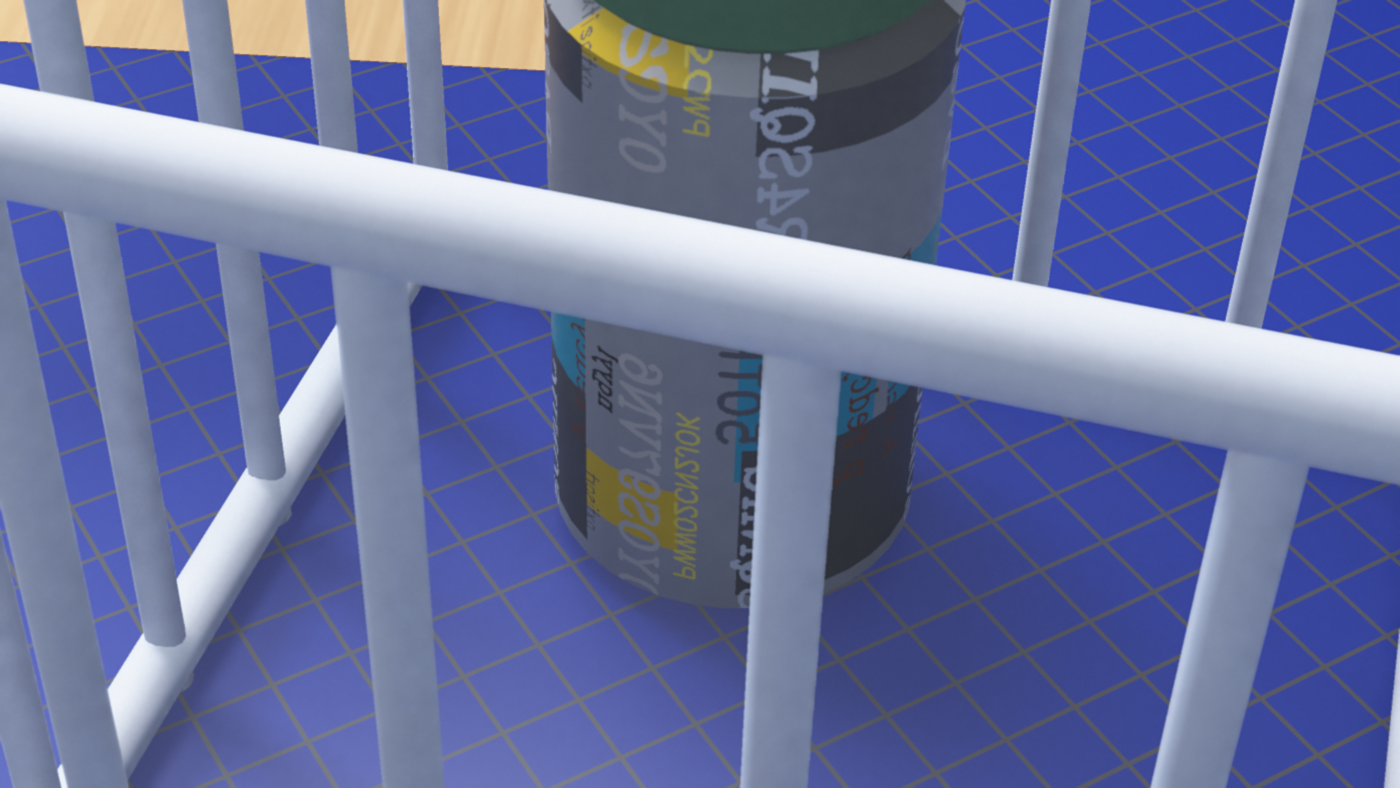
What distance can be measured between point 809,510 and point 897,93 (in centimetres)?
16.5

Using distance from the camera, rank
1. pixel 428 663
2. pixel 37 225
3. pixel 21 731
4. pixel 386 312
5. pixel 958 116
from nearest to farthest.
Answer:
1. pixel 386 312
2. pixel 428 663
3. pixel 21 731
4. pixel 37 225
5. pixel 958 116

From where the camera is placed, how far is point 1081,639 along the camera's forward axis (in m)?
0.47

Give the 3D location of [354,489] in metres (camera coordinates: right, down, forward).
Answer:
(-0.038, 0.010, 0.265)

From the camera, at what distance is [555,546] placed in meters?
0.49

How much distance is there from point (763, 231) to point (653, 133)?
2.5 cm

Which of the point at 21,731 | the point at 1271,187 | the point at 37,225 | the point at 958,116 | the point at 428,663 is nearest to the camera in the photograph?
the point at 428,663

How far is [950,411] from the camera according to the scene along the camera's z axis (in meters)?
0.52

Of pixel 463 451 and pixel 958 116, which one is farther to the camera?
pixel 958 116

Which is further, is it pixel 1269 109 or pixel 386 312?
pixel 1269 109

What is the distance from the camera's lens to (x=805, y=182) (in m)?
0.40

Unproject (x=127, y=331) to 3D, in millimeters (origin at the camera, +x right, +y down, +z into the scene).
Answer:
(-94, -10, 400)

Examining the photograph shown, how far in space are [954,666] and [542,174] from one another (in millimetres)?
178

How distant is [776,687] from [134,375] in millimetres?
179

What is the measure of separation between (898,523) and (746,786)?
207 millimetres

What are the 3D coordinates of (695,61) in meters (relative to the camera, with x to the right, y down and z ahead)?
(-0.001, -0.053, 0.391)

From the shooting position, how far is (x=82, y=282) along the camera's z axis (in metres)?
0.39

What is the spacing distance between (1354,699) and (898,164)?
143 millimetres

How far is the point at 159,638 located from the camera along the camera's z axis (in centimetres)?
44.7

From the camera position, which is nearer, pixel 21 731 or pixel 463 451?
pixel 21 731

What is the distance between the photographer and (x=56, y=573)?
11.40 inches

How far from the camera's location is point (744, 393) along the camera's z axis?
1.416 feet

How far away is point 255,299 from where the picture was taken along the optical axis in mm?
452
